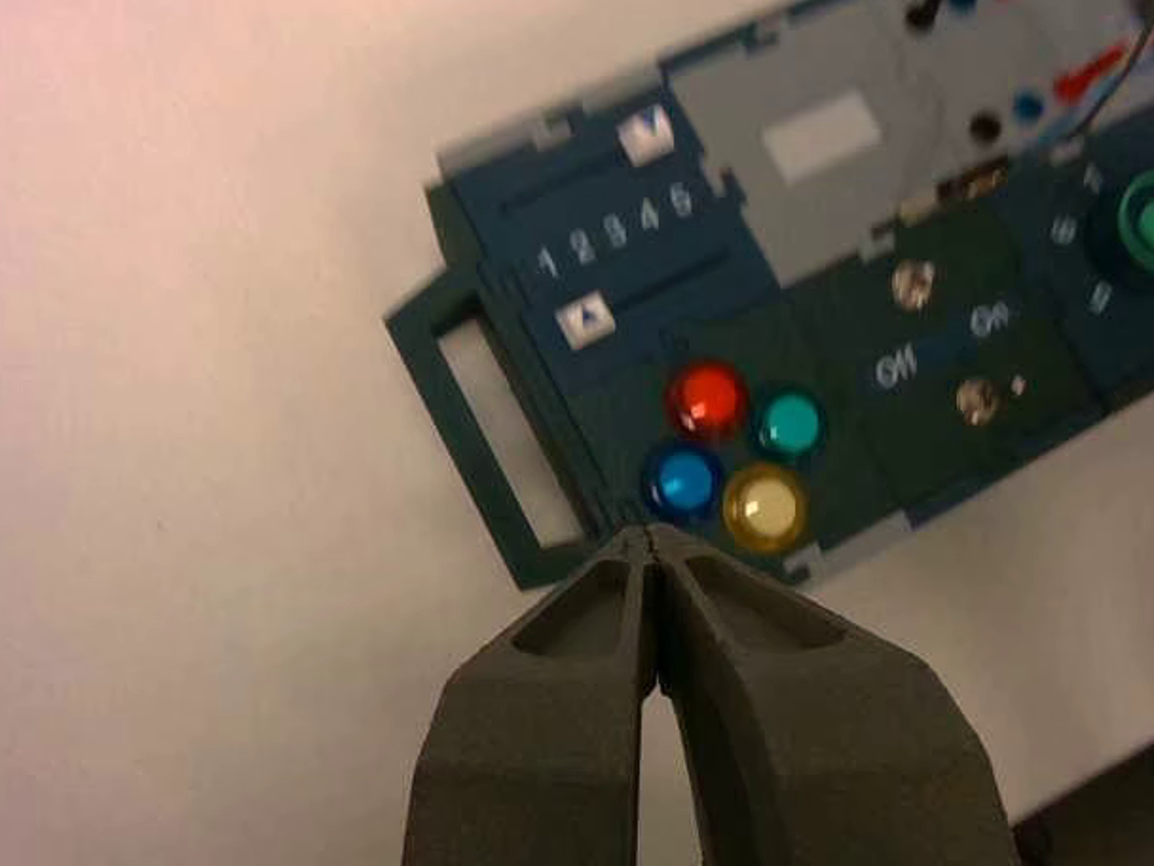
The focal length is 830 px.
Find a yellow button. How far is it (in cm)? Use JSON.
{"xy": [762, 506], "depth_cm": 30.8}
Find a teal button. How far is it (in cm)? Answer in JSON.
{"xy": [790, 420], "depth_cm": 31.2}
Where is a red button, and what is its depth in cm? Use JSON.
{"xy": [707, 399], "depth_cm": 31.0}
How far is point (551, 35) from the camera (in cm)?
42.7
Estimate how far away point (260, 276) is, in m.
0.396
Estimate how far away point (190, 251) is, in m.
0.395
